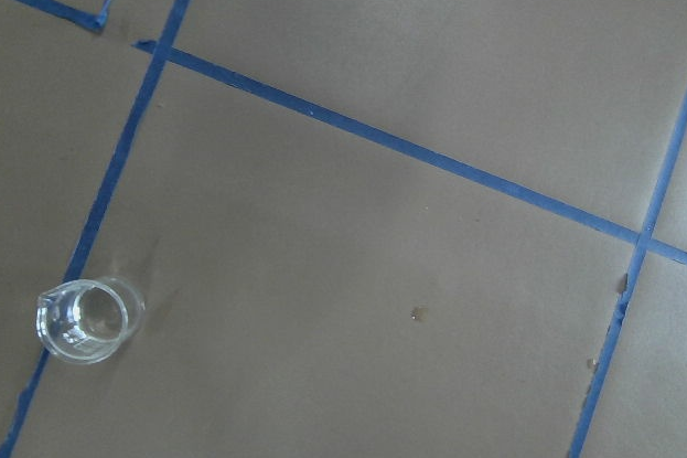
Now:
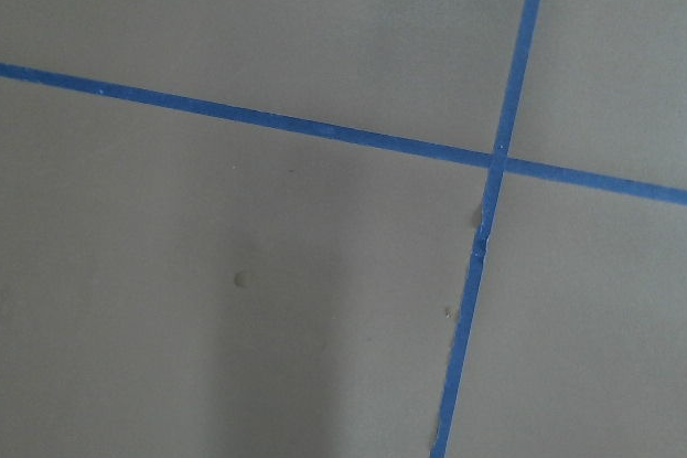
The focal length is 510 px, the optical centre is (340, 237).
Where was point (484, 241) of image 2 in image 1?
[625, 306]
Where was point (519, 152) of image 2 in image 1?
[661, 235]
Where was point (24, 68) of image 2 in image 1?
[234, 74]
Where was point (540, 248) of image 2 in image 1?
[665, 317]
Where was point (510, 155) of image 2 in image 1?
[653, 236]
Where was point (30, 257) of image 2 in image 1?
[210, 265]
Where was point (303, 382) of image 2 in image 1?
[460, 414]
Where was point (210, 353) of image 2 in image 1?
[379, 380]
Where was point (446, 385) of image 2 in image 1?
[578, 426]
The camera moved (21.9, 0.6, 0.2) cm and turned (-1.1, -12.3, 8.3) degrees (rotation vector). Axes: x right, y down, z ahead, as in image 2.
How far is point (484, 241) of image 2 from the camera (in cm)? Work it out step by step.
In image 1: (625, 306)
Lens distortion: small
Corrected for the turn = (625, 306) rotated by (1.1, 12.3, -8.3) degrees = (798, 249)
Parallax in x = 798 - 484 = 314 px
Pixels from centre = 798 - 340 = 458 px
Depth = (focal length * move right - pixels from centre * move ahead) / parallax = (510 * 21.9 - 458 * 0.2) / 314 = (11169 - 91.6) / 314 = 11077.4 / 314 = 35.3 cm
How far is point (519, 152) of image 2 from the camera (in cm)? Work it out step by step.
In image 1: (661, 235)
Lens distortion: small
Corrected for the turn = (661, 235) rotated by (1.1, 12.3, -8.3) degrees = (836, 160)
Parallax in x = 836 - 519 = 317 px
Pixels from centre = 836 - 340 = 496 px
Depth = (focal length * move right - pixels from centre * move ahead) / parallax = (510 * 21.9 - 496 * 0.2) / 317 = (11169 - 99.2) / 317 = 11069.8 / 317 = 34.9 cm
